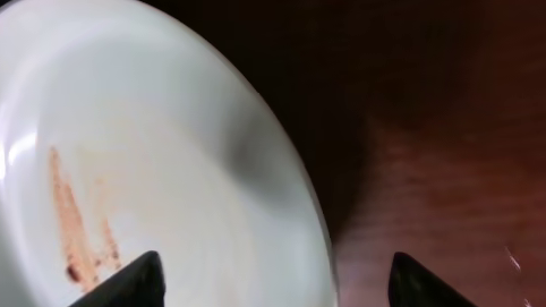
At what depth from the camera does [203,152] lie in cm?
14.2

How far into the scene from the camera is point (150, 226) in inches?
6.29

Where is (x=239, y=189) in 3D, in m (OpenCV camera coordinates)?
(-0.013, 0.014, 0.140)

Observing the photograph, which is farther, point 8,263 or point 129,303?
point 8,263

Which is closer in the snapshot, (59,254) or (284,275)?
(284,275)

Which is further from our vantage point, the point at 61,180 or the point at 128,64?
the point at 61,180

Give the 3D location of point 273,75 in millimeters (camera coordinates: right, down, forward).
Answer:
(0, -31, 144)

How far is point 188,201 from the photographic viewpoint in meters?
0.151

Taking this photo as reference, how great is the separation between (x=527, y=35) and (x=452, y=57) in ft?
0.079

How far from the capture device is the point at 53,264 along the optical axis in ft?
0.589

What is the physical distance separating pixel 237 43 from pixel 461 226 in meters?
0.112

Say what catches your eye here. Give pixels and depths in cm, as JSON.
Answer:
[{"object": "plate", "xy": [141, 152], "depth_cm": 15.1}]

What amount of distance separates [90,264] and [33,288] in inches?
1.50

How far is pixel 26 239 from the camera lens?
180 mm

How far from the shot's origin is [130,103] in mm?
143

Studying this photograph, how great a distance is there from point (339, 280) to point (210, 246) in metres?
0.057

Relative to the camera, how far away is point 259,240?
142 mm

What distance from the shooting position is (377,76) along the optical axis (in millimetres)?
136
